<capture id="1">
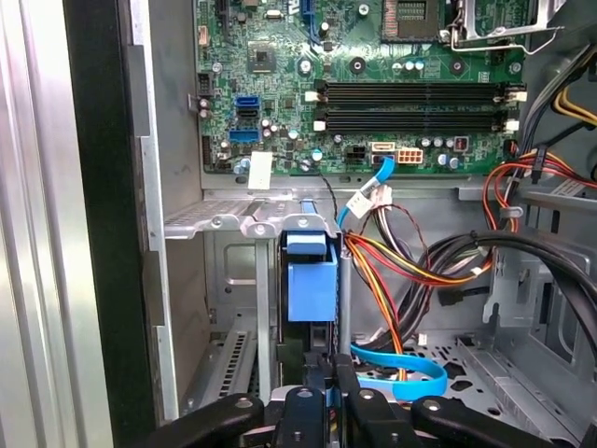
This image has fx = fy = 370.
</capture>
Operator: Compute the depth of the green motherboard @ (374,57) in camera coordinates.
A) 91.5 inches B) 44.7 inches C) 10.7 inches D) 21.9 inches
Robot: C
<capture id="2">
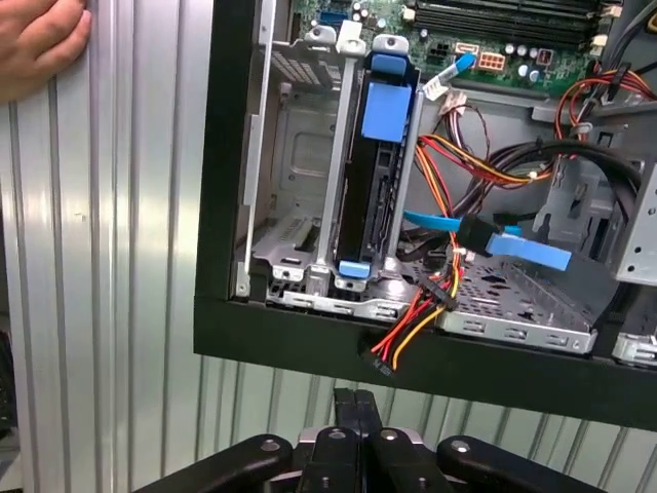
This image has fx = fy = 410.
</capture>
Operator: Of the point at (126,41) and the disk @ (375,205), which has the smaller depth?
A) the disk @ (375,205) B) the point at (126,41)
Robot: A
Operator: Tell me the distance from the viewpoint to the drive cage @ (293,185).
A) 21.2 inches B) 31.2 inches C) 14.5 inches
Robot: C
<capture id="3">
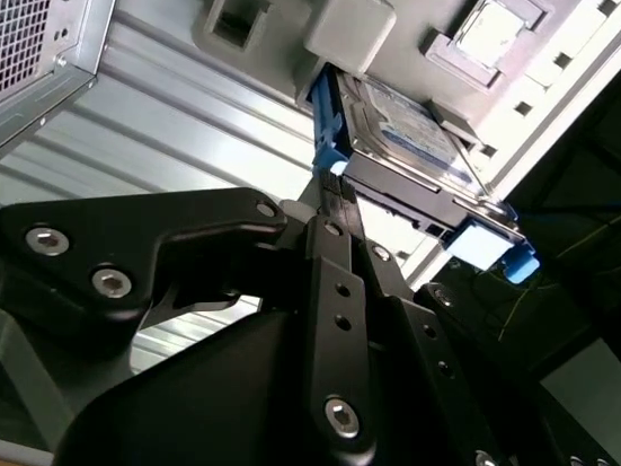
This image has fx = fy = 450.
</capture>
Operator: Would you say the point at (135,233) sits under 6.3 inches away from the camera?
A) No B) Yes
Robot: B
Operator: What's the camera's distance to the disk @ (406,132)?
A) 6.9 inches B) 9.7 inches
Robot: B
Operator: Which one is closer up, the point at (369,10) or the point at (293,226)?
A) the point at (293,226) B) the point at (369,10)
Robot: A
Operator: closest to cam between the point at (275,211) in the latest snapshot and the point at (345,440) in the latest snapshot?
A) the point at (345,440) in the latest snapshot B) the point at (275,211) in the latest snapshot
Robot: A
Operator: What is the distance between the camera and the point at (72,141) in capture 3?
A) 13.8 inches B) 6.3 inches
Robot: A
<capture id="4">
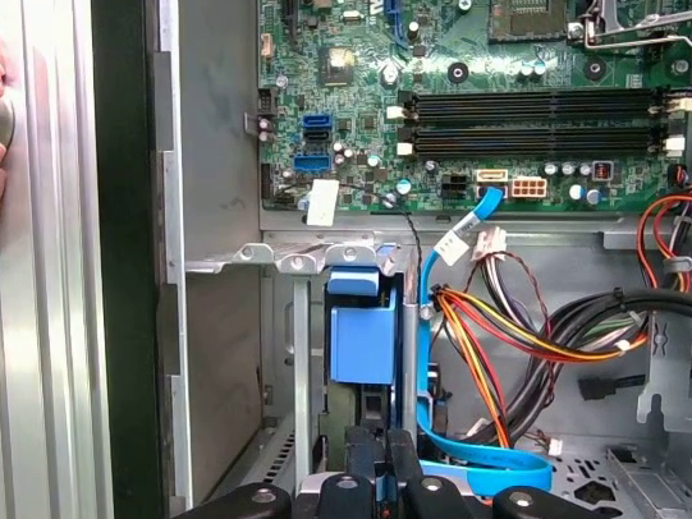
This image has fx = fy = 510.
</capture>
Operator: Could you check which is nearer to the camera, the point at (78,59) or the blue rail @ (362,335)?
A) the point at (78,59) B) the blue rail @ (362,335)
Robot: B
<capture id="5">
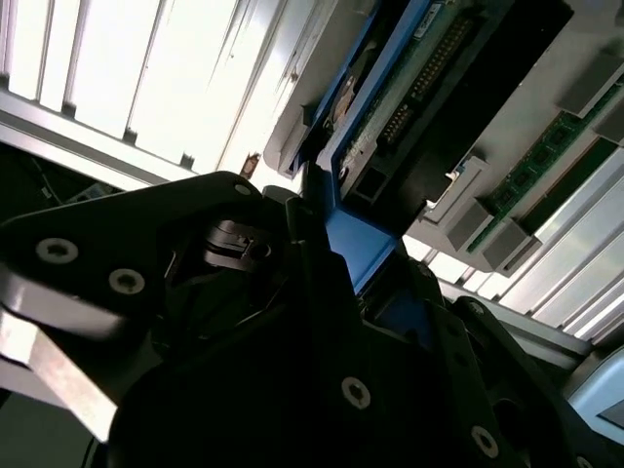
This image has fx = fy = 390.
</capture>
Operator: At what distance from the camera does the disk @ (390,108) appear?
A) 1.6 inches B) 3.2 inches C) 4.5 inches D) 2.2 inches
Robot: C
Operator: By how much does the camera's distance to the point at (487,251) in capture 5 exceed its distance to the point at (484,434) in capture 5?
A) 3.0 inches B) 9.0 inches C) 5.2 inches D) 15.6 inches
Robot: B
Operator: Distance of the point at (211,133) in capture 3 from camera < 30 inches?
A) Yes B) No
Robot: A
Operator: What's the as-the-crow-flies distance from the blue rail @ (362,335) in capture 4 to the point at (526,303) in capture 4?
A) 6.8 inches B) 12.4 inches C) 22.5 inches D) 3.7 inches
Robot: A
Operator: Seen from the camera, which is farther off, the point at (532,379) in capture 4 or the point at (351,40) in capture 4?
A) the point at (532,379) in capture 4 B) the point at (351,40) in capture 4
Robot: B
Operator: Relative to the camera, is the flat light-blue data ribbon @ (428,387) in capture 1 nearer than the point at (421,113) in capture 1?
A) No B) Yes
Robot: B
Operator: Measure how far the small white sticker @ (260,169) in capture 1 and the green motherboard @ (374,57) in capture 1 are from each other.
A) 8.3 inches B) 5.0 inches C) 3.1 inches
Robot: B
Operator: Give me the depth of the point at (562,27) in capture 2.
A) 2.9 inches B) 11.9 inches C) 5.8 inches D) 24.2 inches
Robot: B
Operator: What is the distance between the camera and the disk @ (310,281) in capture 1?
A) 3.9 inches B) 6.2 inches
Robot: B
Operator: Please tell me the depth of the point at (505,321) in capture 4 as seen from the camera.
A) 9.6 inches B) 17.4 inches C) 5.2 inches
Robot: A
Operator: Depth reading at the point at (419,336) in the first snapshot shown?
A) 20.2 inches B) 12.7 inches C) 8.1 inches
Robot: B
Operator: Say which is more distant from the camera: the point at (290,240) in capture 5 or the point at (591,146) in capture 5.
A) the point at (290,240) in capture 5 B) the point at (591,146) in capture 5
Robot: B
